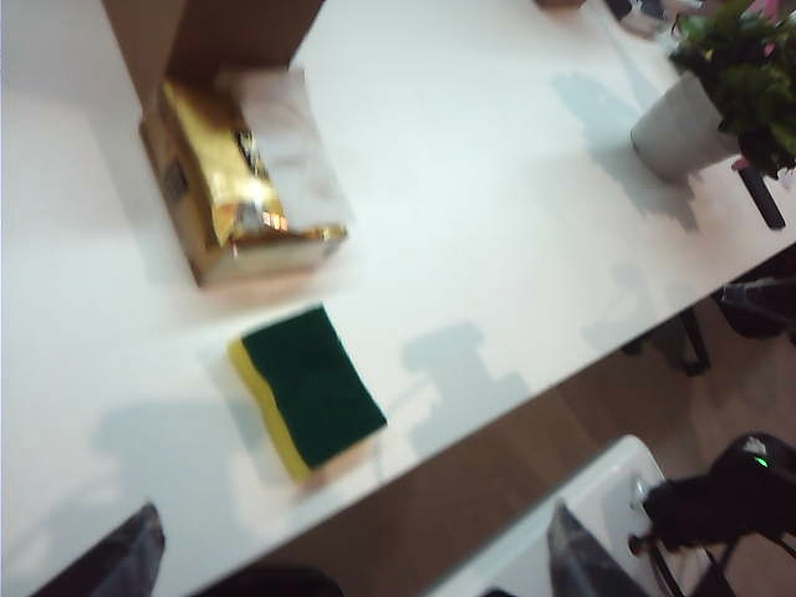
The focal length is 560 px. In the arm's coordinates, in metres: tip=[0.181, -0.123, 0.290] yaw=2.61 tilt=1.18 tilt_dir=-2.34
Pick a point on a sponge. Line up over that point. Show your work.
Sponge: pixel (310, 388)
Where the gripper would land: below the picture
Offset right in the picture ≈ 0.072 m
Offset up in the picture ≈ 0.146 m
Picture right, in the arm's axes = (cos(yaw), sin(yaw)) = (cos(2.61), sin(2.61)) = (-0.862, 0.507)
Picture up, in the arm's axes = (-sin(yaw), cos(yaw)) = (-0.507, -0.862)
Move = offset right × picture right + offset up × picture up = 0.072 × (-0.862, 0.507) + 0.146 × (-0.507, -0.862) = (-0.136, -0.089) m
New position = tip + move = (0.181, -0.123) + (-0.136, -0.089) = (0.045, -0.212) m
Distance to move = √((-0.136)² + (-0.089)²) = 0.163 m
Lined up already (within 0.02 m)? 0.163 ≥ 0.02, so no
